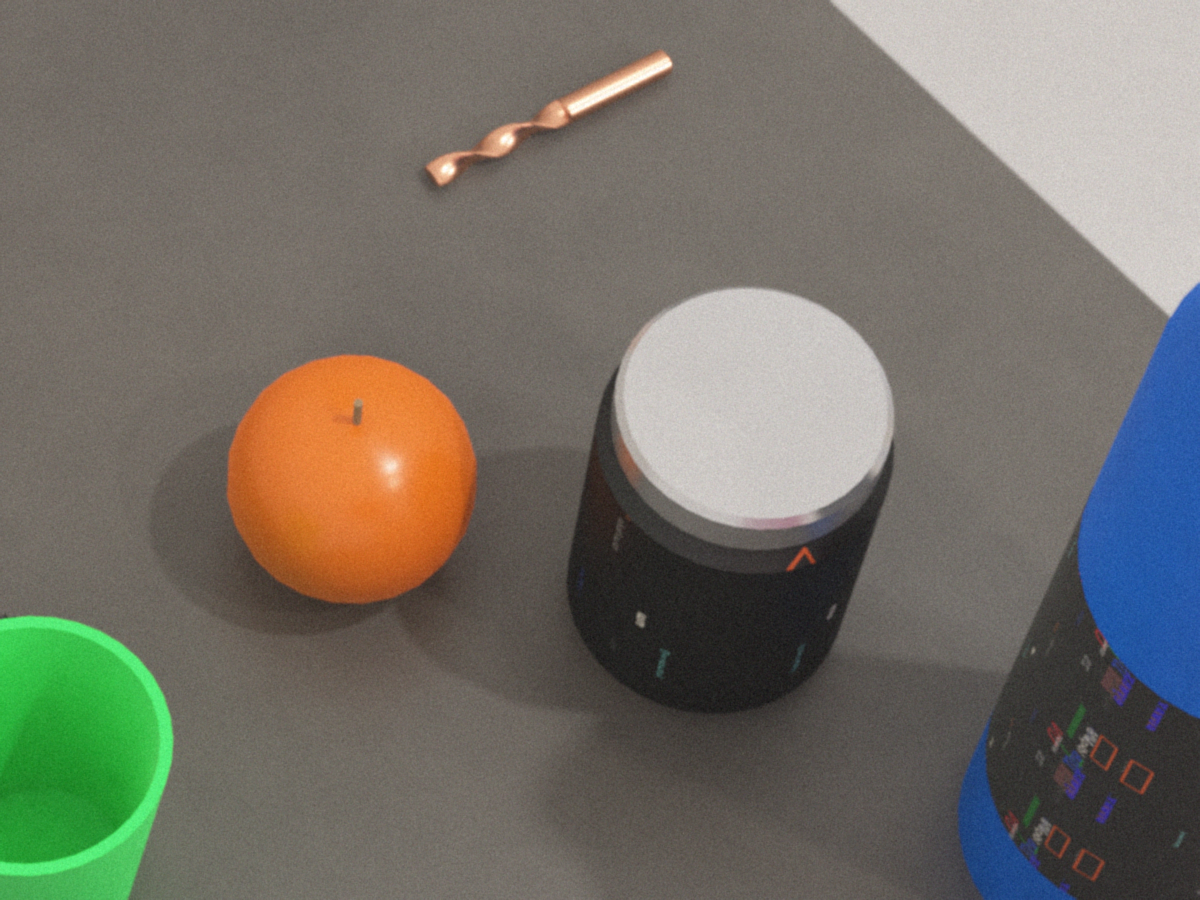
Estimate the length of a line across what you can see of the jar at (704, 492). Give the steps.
Actual size ≈ 7.6 cm
Opposite edges: (588, 461), (870, 538)
Apparent size = √((870 - 588)² + (538 - 461)²) = 292 px
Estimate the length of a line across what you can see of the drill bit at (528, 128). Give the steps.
Actual size ≈ 8.6 cm
Opposite edges: (429, 177), (670, 59)
Apparent size = √((670 - 429)² + (177 - 59)²) = 268 px
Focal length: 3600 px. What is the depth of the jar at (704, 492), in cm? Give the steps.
Depth = focal length × actual size / apparent size = 3600 × 7.6 / 292 = 93.7 cm
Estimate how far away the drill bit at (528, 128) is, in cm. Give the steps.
Depth = focal length × actual size / apparent size = 3600 × 8.6 / 268 = 115.5 cm
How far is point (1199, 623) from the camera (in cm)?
81.1
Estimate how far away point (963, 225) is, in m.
1.09
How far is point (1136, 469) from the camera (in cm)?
80.8
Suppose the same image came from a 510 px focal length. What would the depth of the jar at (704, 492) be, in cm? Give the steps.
Depth = focal length × actual size / apparent size = 510 × 7.6 / 292 = 13.3 cm
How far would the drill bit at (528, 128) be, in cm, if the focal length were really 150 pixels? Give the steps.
Depth = focal length × actual size / apparent size = 150 × 8.6 / 268 = 4.8 cm
